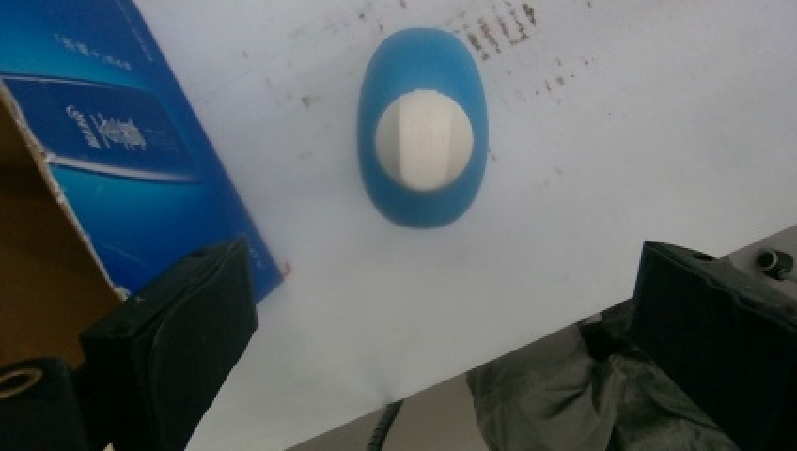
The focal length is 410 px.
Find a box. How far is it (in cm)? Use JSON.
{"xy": [121, 156], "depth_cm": 21.2}
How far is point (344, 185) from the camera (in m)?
0.326
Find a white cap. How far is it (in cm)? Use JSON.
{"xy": [423, 132], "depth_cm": 12.6}
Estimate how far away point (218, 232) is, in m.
0.274
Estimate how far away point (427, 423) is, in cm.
99.7
